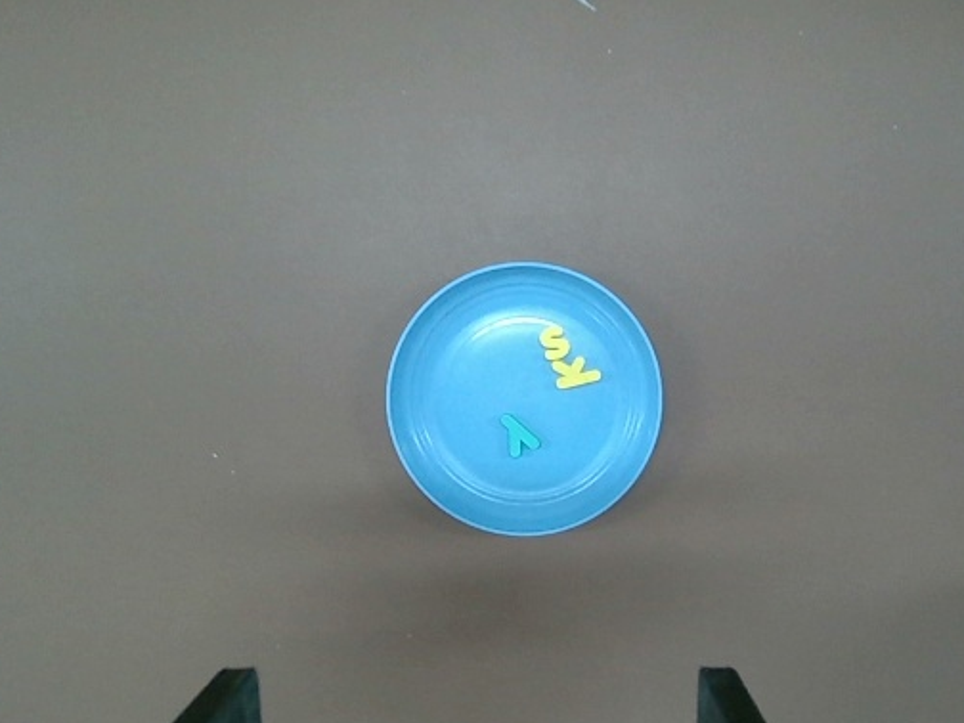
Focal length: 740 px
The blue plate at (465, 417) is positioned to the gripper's left.
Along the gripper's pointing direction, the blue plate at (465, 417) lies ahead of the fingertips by 15 in.
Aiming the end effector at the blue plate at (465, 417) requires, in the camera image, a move up.
